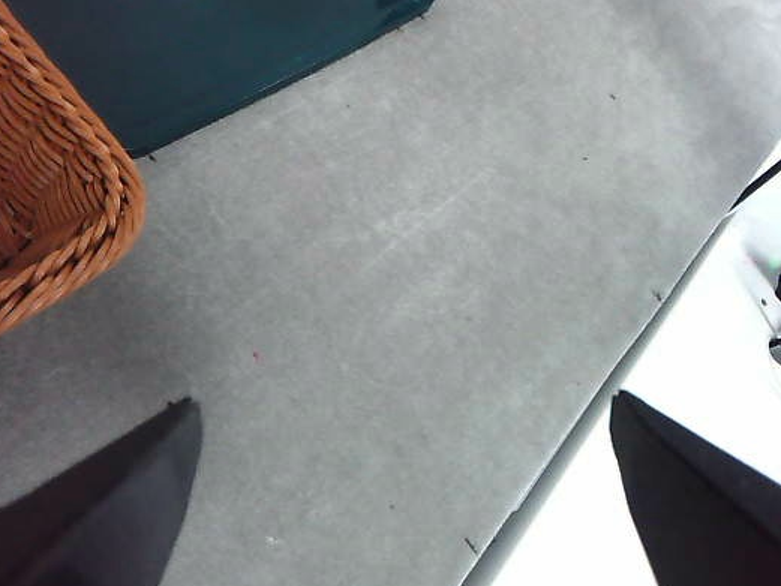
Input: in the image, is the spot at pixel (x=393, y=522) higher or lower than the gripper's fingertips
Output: In the image, the spot at pixel (x=393, y=522) appears lower than the gripper's fingertips.
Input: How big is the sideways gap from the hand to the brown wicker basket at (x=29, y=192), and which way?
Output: Around 15.8 cm left.
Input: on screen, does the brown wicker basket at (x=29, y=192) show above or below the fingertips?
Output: In the image, the brown wicker basket at (x=29, y=192) is above the fingertips.
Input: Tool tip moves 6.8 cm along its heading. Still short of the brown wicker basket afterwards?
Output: Yes
